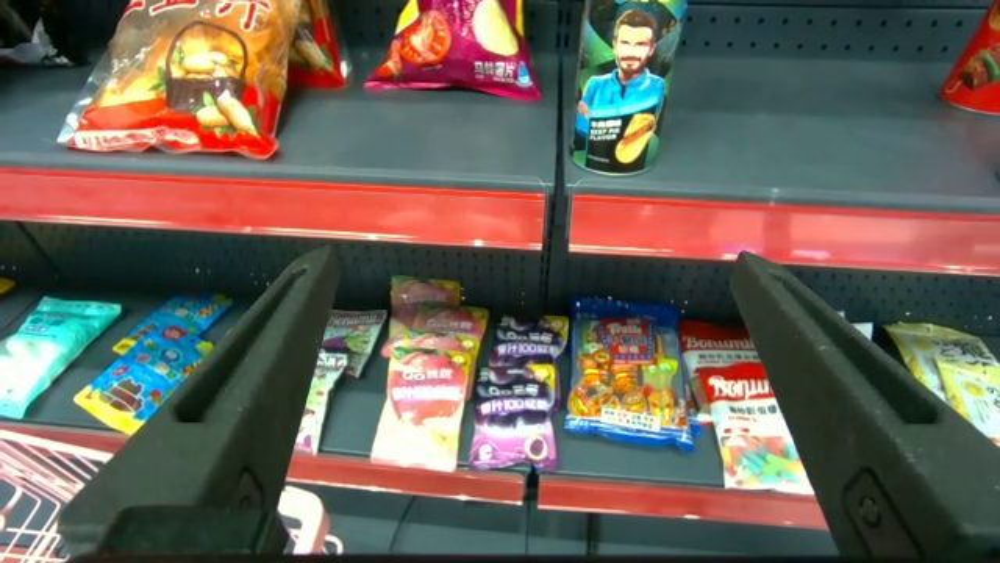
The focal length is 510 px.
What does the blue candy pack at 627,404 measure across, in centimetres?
Probably around 15 cm.

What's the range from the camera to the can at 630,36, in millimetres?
Maybe 311 mm.

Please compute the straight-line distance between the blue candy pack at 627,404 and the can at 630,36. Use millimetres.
Approximately 482 mm.

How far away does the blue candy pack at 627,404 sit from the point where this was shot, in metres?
Around 0.67 m.

